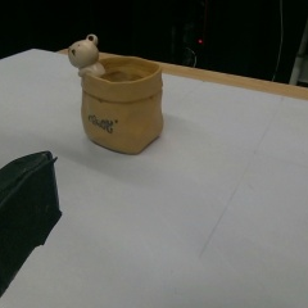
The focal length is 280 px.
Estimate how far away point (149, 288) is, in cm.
16.9
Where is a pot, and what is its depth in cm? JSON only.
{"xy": [122, 108], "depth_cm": 24.9}
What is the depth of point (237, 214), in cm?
21.5
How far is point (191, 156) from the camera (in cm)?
27.7
